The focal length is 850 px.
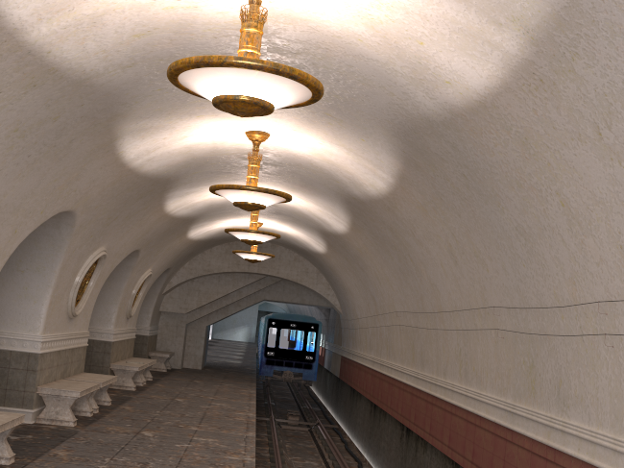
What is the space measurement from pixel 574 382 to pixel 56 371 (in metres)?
8.50

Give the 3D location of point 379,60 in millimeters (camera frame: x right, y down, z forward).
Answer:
(522, -1341, 6651)

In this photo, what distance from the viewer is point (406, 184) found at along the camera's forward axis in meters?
9.59

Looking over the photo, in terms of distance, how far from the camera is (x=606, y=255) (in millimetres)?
5875

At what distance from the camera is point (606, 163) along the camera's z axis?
528cm

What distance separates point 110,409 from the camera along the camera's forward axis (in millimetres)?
14087

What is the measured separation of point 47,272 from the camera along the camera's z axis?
11.7 m

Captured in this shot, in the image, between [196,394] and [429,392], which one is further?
[196,394]

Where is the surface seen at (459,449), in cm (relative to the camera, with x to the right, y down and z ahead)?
(180, 263, 1037)

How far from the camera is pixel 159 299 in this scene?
24.3 m

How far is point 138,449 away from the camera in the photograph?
34.5ft

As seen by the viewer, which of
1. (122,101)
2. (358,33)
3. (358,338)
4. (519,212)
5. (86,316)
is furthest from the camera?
(358,338)

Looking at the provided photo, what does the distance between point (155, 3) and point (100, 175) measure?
14.7ft

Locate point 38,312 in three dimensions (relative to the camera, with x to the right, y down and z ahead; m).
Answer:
(-3.81, 1.10, 11.75)

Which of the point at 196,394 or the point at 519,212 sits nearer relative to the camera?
the point at 519,212

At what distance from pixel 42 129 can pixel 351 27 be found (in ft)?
10.00

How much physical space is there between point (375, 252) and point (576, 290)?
26.0ft

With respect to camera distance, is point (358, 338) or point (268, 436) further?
point (358, 338)

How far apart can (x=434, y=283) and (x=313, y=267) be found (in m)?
13.4

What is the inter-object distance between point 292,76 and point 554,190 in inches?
89.1

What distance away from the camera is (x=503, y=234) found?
7.79 meters

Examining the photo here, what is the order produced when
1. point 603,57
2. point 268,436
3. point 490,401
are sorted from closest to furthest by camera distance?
point 603,57, point 490,401, point 268,436

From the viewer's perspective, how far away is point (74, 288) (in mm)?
12879
